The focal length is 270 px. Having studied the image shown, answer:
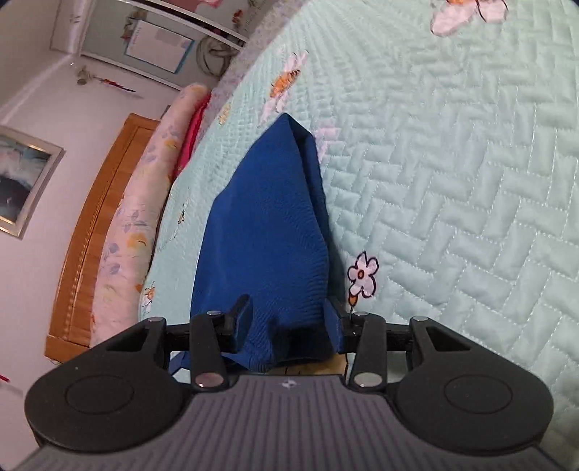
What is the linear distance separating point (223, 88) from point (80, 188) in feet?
3.881

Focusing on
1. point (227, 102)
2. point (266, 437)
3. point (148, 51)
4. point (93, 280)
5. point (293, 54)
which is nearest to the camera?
point (266, 437)

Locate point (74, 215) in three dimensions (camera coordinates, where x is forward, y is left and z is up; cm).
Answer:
(132.3, 140.1, 14.0)

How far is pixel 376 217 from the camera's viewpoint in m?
0.193

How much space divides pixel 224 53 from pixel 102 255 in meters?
2.077

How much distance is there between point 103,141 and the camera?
1622 millimetres

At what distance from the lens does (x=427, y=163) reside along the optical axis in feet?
0.543

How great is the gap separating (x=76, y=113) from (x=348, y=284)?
2455mm

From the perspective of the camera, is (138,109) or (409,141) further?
(138,109)

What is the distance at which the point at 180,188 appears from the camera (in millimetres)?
1059

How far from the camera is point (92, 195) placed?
130.2 centimetres

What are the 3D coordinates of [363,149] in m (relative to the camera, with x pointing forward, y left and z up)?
(0.227, -0.065, 0.078)

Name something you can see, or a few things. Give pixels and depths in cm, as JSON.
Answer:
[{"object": "flowered pillow", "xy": [134, 224], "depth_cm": 100.5}, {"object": "wooden headboard", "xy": [94, 231], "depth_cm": 124.6}]

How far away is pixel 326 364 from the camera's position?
172mm

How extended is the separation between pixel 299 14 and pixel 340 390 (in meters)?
0.871

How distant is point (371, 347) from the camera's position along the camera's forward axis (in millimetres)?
77

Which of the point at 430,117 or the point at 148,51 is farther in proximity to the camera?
the point at 148,51

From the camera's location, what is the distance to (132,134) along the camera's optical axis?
5.322ft
